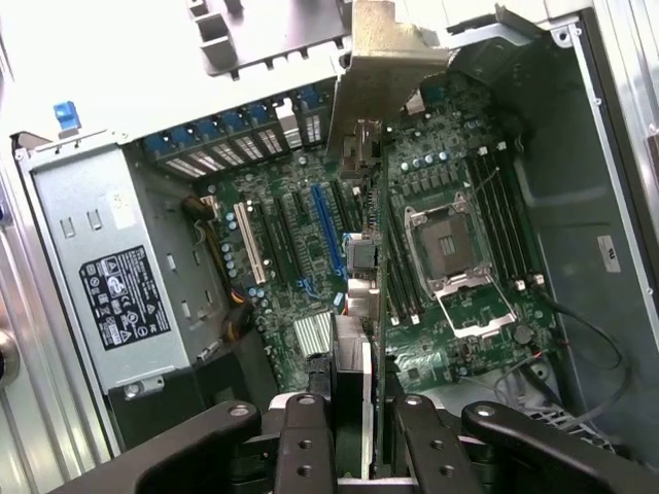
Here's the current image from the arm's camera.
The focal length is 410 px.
Question: In this picture, how far from the camera is the surface at (610, 173), in cm? Just the number.
Answer: 28.1

Question: Is the surface at (240, 456) nearer to the camera than the surface at (243, 56), or the other way round?
Answer: surface at (240, 456)

Question: In this picture, how far from the camera is the surface at (493, 337), in cm? Just the number.
Answer: 43.2

Question: Which has the larger depth value, the surface at (547, 373) or the surface at (656, 187)?
Answer: surface at (547, 373)

Question: What depth does the camera see the surface at (432, 280) at, in cm? Just the number.
Answer: 42.6

Question: From the surface at (547, 373), how far is the surface at (610, 173), in cm? Just the number.
Answer: 25.8

Question: Calculate the distance from the surface at (432, 280) to the surface at (493, 337). Measure in cm. Just the number.
Answer: 9.1

Question: Give an estimate of the distance between the surface at (240, 456) and the surface at (243, 56). Measure in cm. Just the number.
Answer: 43.7

